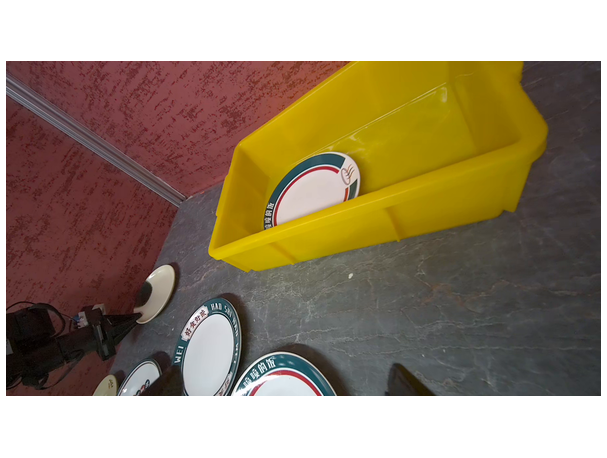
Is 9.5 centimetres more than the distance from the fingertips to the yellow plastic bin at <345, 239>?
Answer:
no
